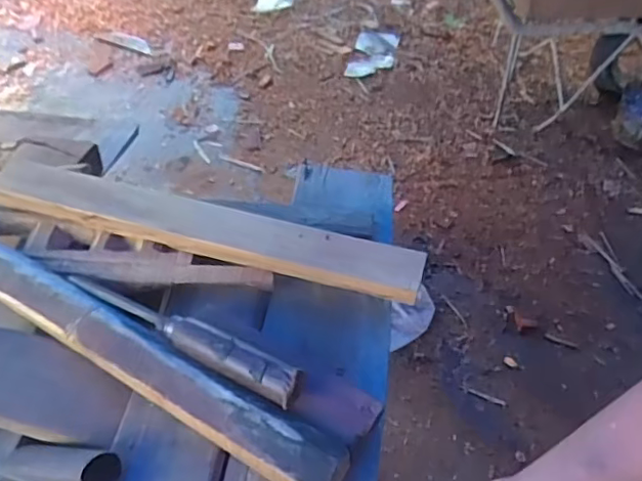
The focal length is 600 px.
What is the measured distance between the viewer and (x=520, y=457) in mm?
1145

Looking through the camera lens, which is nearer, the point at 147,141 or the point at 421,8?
the point at 147,141

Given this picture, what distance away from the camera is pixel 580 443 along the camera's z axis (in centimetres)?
38.9

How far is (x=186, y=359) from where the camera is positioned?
0.495 meters

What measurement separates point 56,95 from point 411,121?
47.54 inches

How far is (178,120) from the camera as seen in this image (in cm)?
196.4

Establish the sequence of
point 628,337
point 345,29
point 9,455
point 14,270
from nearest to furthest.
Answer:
point 9,455 → point 14,270 → point 628,337 → point 345,29

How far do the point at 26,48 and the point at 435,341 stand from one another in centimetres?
193.3

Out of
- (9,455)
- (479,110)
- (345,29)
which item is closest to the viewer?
(9,455)

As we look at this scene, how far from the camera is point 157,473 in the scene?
18.50 inches

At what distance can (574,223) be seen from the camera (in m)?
1.589

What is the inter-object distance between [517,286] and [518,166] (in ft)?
1.547

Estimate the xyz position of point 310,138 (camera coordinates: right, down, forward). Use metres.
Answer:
(-0.031, -0.319, 1.877)

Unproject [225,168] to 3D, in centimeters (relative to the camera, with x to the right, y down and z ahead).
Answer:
(-27.9, -21.3, 178.1)

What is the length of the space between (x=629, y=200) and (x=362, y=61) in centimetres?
101.6

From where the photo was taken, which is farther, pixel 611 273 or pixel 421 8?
pixel 421 8

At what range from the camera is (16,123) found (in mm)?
854

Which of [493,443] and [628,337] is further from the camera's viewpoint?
[628,337]

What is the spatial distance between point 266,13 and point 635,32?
1.394m

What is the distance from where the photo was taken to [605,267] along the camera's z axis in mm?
1483

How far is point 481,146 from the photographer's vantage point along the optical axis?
1818mm

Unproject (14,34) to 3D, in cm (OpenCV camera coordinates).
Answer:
(-119.2, -80.5, 240.5)

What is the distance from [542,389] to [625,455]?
0.954 meters
